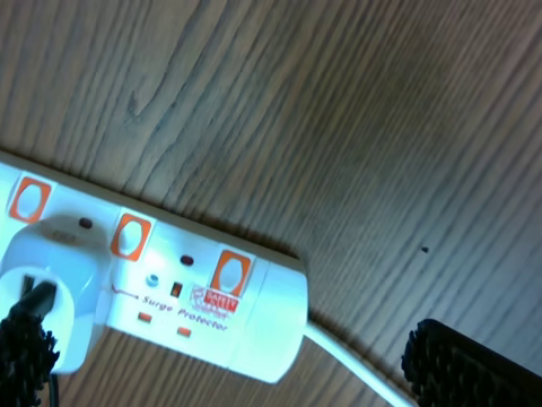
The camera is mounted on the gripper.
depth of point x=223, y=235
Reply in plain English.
It's 0.195 m away.

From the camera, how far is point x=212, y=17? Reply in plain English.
It's about 0.177 m away.

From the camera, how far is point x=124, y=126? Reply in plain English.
About 0.188 m from the camera.

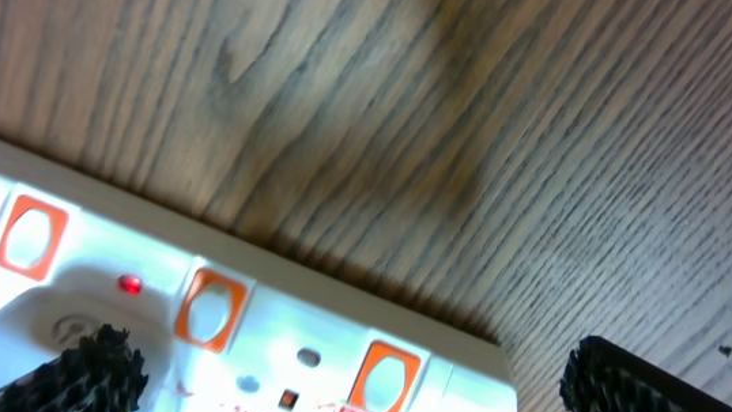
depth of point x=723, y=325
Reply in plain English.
It's 0.137 m away.

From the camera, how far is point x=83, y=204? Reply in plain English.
It's about 0.121 m away.

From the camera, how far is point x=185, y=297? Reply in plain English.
About 0.123 m from the camera.

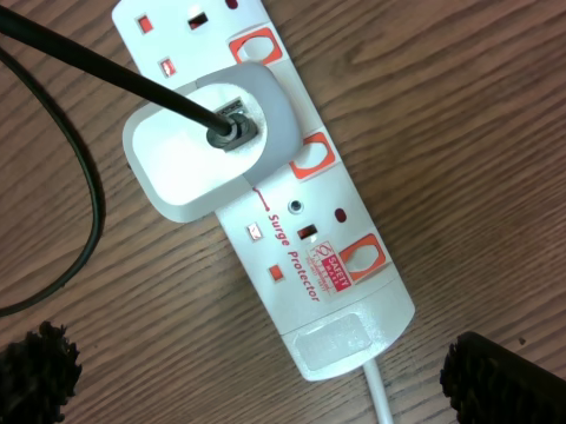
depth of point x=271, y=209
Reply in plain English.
It's 0.178 m away.

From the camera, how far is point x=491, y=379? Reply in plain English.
It's about 0.080 m away.

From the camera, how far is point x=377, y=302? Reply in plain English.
About 0.182 m from the camera.

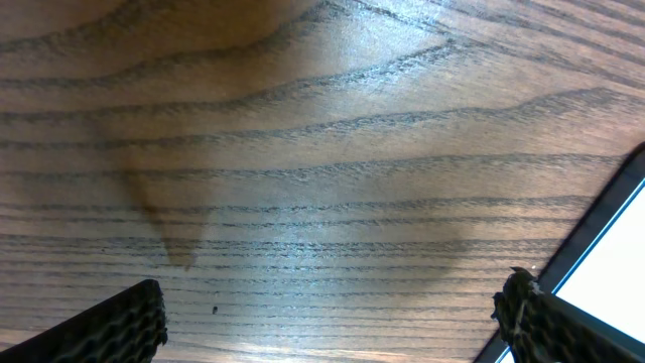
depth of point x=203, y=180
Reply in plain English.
It's 0.095 m away.

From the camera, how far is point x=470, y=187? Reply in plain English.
It's about 0.105 m away.

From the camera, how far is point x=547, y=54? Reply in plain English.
About 0.088 m from the camera.

